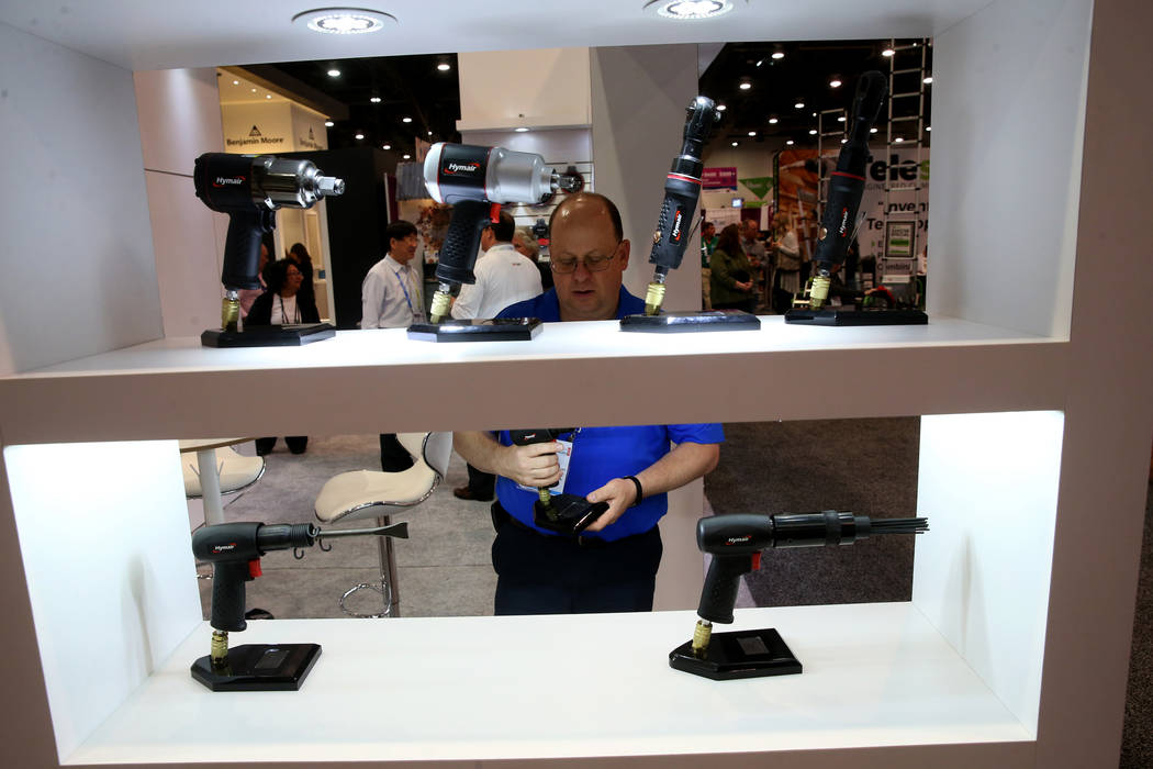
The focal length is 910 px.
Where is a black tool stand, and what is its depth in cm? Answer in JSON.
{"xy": [855, 318], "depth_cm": 125.1}
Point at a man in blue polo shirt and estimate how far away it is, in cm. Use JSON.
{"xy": [591, 452], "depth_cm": 187.9}
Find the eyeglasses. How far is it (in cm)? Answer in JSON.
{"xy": [585, 260], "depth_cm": 189.7}
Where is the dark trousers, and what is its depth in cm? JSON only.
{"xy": [572, 572], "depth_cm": 186.8}
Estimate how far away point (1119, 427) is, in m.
1.049
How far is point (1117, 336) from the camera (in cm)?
103.6
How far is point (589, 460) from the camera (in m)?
1.883
